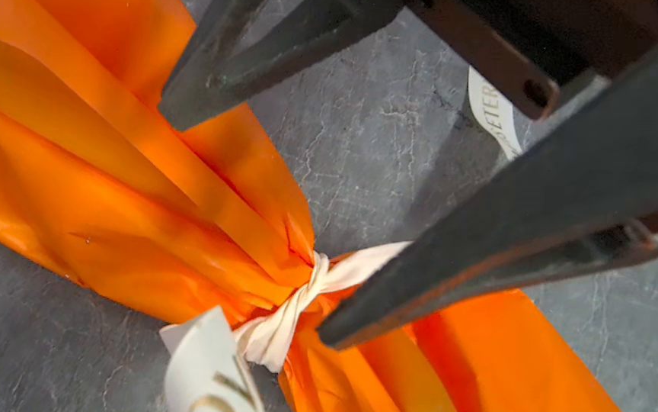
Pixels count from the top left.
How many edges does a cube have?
A cube has twelve edges.
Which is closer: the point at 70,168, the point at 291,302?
The point at 70,168
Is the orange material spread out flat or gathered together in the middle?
It is gathered together in the middle.
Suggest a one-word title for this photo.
Tied
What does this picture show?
Dark gripper fingers reach over shiny orange material tied with a pale ribbon on a grey, cracked-looking surface.
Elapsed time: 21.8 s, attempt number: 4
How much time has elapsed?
The elapsed time is 21.8 s.
